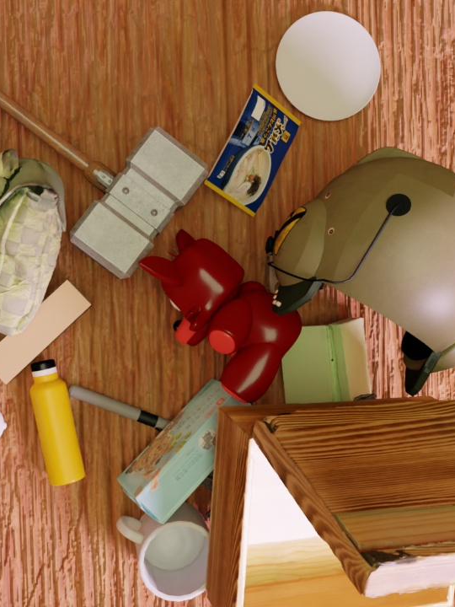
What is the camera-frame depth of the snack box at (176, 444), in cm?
90.6
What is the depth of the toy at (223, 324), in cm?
88.7
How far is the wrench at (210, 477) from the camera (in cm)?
93.7
